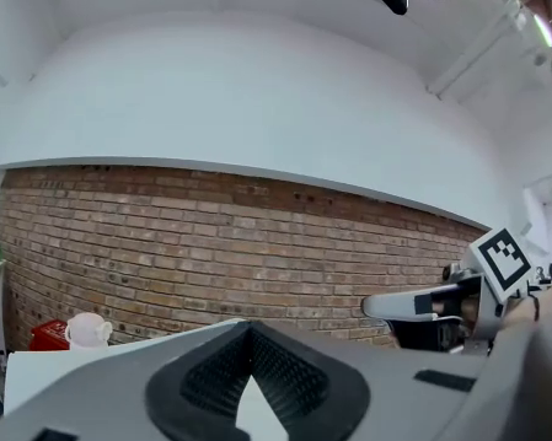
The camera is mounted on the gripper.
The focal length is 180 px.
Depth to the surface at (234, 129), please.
831 millimetres.
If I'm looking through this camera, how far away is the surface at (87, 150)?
635 millimetres.
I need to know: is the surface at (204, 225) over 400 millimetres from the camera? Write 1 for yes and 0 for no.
1
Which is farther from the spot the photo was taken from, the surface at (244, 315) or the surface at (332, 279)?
The surface at (332, 279).
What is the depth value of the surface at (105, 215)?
717 millimetres.
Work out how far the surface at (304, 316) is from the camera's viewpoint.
843 millimetres.
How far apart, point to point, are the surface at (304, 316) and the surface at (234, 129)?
966 millimetres.
